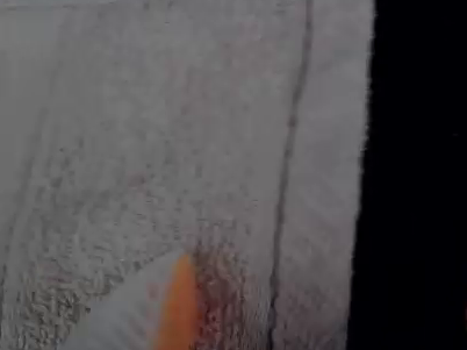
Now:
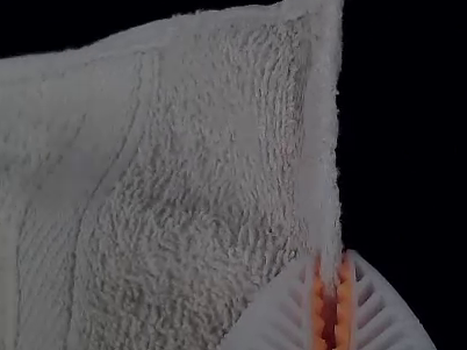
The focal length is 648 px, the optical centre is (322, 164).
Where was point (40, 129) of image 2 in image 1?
out of view
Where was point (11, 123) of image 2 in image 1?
out of view
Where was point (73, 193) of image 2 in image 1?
out of view
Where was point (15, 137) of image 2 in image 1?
out of view
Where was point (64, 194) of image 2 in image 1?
out of view
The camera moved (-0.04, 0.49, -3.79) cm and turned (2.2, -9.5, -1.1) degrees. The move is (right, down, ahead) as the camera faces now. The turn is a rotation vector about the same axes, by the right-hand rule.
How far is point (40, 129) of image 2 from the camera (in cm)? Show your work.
Same point in image 1: out of view, so can't triangulate
Depth ≈ 15.5 cm
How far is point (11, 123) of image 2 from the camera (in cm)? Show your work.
Same point in image 1: out of view, so can't triangulate
Depth ≈ 15.6 cm
